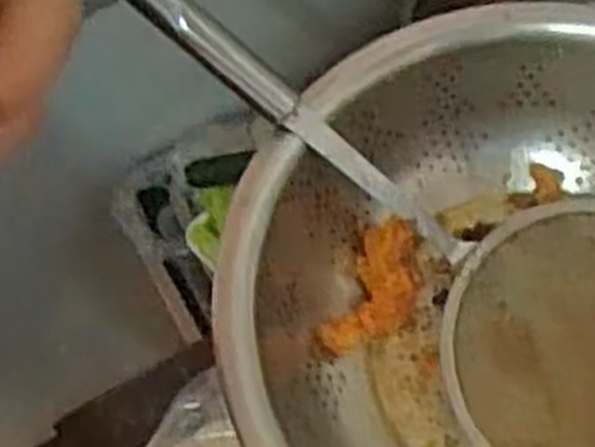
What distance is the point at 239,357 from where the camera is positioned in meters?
0.410

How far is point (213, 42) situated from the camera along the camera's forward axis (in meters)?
0.434

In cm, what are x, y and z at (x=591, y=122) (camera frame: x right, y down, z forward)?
(14.3, -4.9, 49.1)

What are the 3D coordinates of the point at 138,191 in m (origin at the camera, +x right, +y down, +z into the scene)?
(-0.129, -0.026, 0.830)

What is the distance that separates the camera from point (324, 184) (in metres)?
0.479

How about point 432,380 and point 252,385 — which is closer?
point 252,385

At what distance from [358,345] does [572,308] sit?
10.2cm

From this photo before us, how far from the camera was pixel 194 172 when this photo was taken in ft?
2.478

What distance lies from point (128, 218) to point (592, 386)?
45.4cm

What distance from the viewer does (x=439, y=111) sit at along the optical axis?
495mm

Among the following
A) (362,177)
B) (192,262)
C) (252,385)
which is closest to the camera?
(252,385)

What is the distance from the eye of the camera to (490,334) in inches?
18.82

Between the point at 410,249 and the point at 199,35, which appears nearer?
the point at 199,35

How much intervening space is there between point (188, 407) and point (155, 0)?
191 millimetres

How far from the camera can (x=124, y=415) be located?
1.921ft

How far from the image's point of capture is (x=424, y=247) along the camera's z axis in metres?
0.501

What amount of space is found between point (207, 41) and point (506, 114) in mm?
155

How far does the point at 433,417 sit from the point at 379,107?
5.85 inches

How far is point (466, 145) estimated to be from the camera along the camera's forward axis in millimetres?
502

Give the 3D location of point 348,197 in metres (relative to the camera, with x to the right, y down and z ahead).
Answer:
(0.025, -0.012, 0.494)

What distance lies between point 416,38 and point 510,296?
0.423ft

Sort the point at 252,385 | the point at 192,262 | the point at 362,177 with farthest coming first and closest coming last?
the point at 192,262 > the point at 362,177 > the point at 252,385

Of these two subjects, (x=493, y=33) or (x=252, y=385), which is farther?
(x=493, y=33)
